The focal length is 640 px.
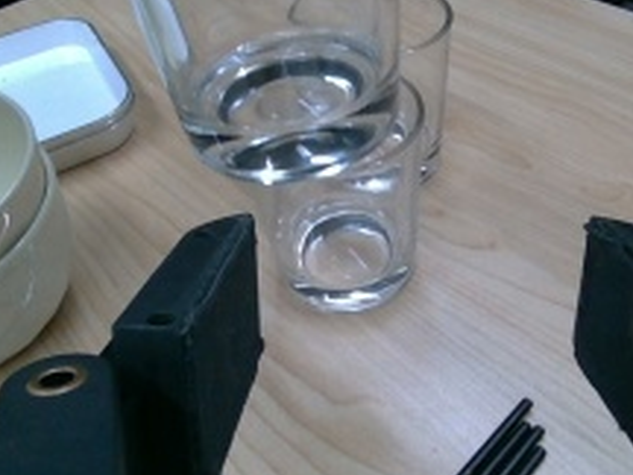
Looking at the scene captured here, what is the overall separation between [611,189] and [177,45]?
246 mm

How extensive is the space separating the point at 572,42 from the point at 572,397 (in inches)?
10.40

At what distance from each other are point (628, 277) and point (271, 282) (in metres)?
0.224

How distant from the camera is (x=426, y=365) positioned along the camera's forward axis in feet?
0.839

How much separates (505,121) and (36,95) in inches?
11.86

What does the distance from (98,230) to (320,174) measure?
20.3 centimetres

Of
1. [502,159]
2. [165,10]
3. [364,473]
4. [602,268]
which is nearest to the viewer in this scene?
[602,268]

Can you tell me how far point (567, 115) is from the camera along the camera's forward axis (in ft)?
1.163

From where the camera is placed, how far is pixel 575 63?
39.0cm

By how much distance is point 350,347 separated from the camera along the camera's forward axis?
267mm

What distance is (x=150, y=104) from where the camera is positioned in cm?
41.6

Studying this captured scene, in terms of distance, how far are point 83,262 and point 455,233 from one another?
184 mm

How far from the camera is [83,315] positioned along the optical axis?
0.300 meters

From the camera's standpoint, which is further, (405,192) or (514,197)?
(514,197)

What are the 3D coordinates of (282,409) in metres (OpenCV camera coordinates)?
(-0.013, 0.068, 0.252)

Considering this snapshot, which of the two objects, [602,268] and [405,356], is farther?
[405,356]

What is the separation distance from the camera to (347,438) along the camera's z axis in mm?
239

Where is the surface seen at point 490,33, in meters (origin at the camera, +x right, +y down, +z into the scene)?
(0.119, -0.139, 0.426)

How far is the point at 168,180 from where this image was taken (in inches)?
14.20

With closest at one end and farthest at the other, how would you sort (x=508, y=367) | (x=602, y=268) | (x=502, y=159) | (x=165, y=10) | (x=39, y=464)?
(x=39, y=464) → (x=602, y=268) → (x=165, y=10) → (x=508, y=367) → (x=502, y=159)

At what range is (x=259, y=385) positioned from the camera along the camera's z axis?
0.261 m

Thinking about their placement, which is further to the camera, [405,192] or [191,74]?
[405,192]

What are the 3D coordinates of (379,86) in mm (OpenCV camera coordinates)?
(16, -38, 160)
